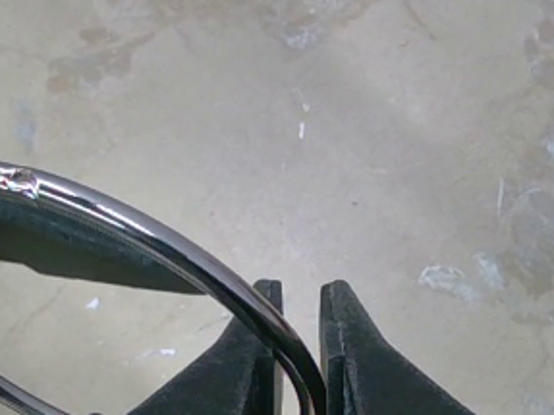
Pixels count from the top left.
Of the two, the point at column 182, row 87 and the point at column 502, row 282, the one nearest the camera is the point at column 502, row 282.
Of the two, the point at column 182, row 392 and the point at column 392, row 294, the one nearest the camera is the point at column 182, row 392.
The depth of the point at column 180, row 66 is 46.0 cm.
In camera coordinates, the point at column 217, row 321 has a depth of 40.5 cm.
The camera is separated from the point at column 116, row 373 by 41.3 cm.
